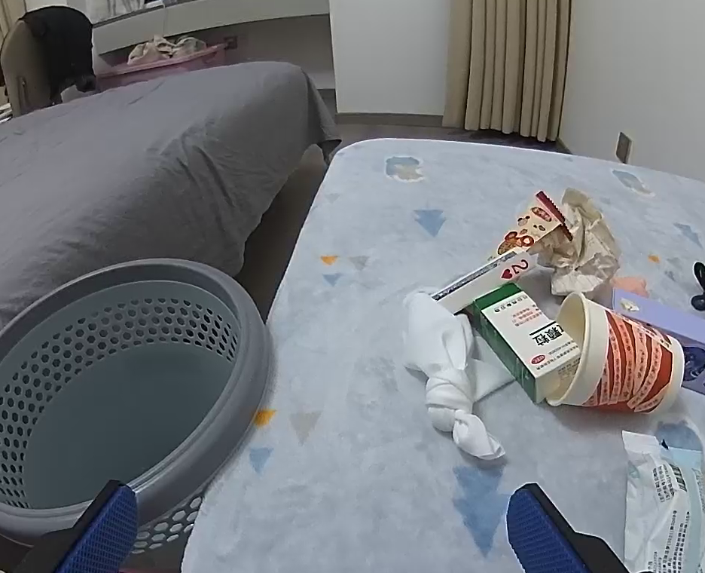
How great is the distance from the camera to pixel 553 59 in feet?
5.635

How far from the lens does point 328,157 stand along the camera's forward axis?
4.664 feet

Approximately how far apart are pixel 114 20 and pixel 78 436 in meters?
2.694

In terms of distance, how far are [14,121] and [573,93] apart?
2.230m

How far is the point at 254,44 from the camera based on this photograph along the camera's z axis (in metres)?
2.533

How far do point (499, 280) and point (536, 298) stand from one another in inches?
2.78

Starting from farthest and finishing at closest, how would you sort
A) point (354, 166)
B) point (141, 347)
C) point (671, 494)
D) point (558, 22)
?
1. point (558, 22)
2. point (354, 166)
3. point (141, 347)
4. point (671, 494)

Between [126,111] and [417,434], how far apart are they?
1011 millimetres

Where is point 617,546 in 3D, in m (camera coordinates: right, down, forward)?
(0.148, 0.133, 0.191)

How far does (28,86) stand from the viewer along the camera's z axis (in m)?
1.588

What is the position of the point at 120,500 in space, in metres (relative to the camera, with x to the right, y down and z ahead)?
(-0.053, 0.048, 0.088)

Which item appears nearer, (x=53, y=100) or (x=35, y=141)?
(x=35, y=141)

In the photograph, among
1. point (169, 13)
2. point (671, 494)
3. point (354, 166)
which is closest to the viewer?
point (671, 494)

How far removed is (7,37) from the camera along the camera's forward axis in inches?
54.22

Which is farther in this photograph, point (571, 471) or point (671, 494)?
point (571, 471)

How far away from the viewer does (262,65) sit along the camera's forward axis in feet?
3.920

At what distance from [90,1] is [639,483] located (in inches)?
121.81

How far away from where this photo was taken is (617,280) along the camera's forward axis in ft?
1.086

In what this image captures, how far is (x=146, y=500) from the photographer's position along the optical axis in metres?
0.208

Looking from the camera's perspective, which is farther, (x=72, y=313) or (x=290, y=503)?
(x=72, y=313)

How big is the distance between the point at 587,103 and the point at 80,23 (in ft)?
7.331

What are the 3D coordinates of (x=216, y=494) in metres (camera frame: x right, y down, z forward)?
(-0.075, 0.113, 0.227)

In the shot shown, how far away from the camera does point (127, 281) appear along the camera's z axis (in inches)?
15.59
